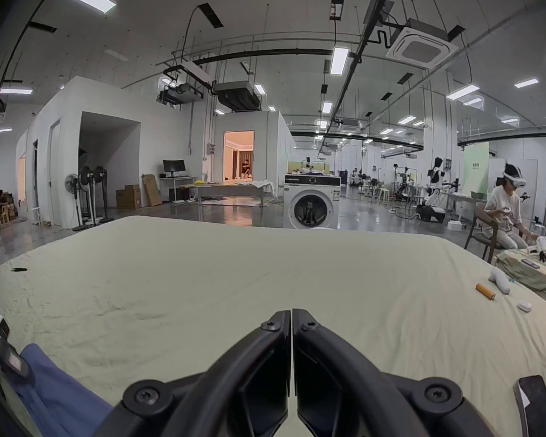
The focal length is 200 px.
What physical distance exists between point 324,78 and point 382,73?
2.374m

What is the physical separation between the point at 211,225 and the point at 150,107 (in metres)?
5.813

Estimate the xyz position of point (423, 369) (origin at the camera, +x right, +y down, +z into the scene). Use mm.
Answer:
(228, 238, 200)

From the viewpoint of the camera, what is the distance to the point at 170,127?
564.3cm

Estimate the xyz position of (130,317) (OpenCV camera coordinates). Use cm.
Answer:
(-30.3, 20.1, 33.0)

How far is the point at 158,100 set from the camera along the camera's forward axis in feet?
17.039

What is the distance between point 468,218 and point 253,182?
5716 millimetres

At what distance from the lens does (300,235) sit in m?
0.918

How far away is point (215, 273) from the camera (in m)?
0.551

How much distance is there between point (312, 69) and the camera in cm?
651.2

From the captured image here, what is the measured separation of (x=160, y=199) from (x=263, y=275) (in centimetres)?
584.9

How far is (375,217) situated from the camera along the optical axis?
4199 millimetres

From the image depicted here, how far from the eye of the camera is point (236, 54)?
3.747m

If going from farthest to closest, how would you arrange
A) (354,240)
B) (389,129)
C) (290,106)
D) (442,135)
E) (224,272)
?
(290,106)
(389,129)
(442,135)
(354,240)
(224,272)

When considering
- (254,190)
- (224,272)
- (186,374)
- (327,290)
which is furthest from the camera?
(254,190)

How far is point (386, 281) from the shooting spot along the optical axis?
48.4 cm

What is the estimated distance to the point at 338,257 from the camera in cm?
66.2

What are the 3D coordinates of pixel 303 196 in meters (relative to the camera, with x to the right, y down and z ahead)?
(0.318, -0.230, 2.102)

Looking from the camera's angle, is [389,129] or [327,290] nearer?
[327,290]

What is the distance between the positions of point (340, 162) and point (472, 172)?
4909 millimetres

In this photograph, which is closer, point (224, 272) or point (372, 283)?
point (372, 283)

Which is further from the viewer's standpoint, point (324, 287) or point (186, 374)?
point (324, 287)

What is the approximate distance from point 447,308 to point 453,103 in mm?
8256
